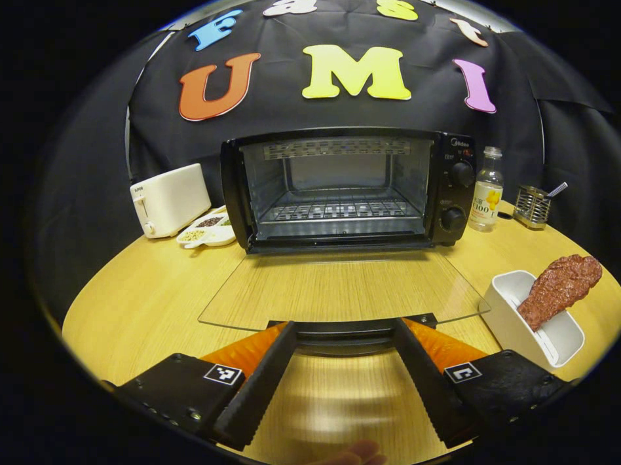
What's the straight distance from the black electric oven @ (348,186) over to the white toaster @ (168,199) (cm)? Answer: about 42.7 centimetres
Which object lies further away from the lens, the white dish @ (512,317) or the white toaster @ (168,199)? Answer: the white toaster
Depth ordering question: the black electric oven @ (348,186) in front of the point at (494,293) relative to the camera? Reply YES or NO. Answer: NO
Determine whether the point at (451,216) is located at a distance greater than 10 centimetres from the camera. Reply YES or NO. Answer: YES
Along the viewing direction, how far away is the point at (398,290) (cm)? Answer: about 21.3 centimetres
